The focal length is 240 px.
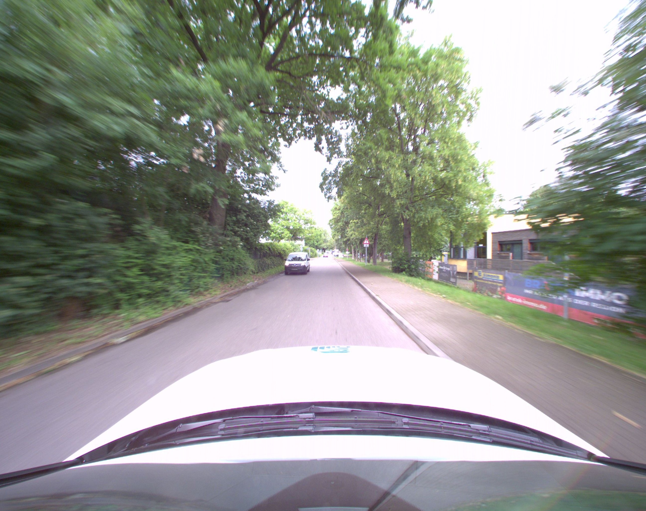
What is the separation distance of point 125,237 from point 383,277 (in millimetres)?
11709

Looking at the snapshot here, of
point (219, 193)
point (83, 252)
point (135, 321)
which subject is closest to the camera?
point (83, 252)

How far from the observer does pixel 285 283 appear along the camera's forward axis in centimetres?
1338

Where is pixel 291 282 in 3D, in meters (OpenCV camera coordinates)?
(-2.04, 1.59, 13.88)

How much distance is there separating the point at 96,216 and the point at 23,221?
3.20 ft

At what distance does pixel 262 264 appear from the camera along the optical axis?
17.5 meters

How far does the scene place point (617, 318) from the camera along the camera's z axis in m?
5.17

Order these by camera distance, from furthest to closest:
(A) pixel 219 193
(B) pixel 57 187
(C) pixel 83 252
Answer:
(A) pixel 219 193
(C) pixel 83 252
(B) pixel 57 187

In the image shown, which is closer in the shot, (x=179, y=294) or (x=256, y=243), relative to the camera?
(x=179, y=294)

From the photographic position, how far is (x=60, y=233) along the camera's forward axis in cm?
407

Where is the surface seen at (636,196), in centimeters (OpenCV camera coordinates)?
(483, -89, 378)

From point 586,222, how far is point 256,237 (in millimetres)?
12240

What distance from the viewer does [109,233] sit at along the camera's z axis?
5.05 meters

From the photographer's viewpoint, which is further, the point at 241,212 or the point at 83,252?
the point at 241,212

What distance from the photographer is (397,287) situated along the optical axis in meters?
9.93

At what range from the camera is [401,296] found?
317 inches

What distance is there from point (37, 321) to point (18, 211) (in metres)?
1.90

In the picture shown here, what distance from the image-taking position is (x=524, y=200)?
4.42m

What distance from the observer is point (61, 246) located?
4.24m

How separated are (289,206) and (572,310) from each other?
162 feet

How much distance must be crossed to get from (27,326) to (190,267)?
396 cm

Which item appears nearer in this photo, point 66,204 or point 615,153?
point 615,153

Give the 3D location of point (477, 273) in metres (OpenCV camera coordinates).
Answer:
(11.16, 1.43, 17.93)
